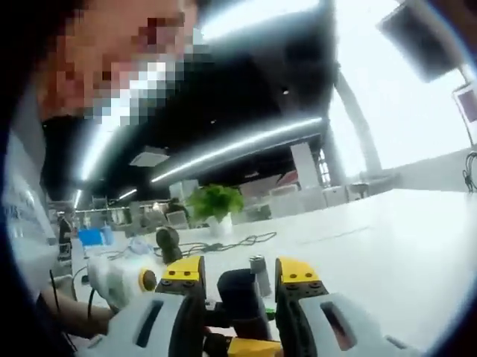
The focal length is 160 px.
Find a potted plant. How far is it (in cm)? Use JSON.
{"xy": [212, 202], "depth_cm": 89.1}
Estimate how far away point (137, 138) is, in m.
2.905
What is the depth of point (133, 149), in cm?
319.4
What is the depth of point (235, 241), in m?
0.713
